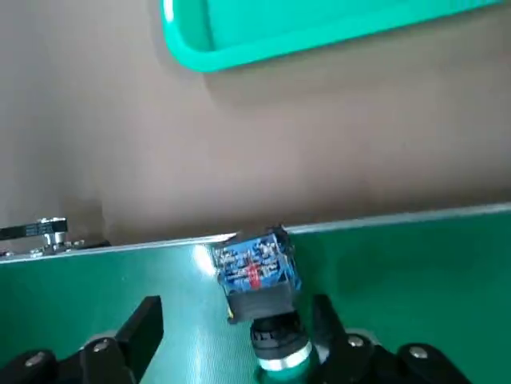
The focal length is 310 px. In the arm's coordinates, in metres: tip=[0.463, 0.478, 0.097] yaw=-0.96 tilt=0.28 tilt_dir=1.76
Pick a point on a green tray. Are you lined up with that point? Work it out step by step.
Green tray: pixel (211, 35)
Spot straight below the gripper: (239, 301)
Error right in the picture ≈ -0.052 m
Error up in the picture ≈ 0.186 m
Picture right, in the arm's axes = (cos(yaw), sin(yaw)) = (cos(-0.96), sin(-0.96)) = (0.574, -0.819)
Picture up, in the arm's axes = (-sin(yaw), cos(yaw)) = (0.819, 0.574)
Move = error right · picture right + error up · picture up = -0.052 · (0.574, -0.819) + 0.186 · (0.819, 0.574) = (0.122, 0.149) m
Target = tip + move = (0.463, 0.478) + (0.122, 0.149) = (0.585, 0.627) m
Distance to move = √(0.122² + 0.149²) = 0.193 m
Lined up (within 0.02 m)? 0.193 ≥ 0.02, so no
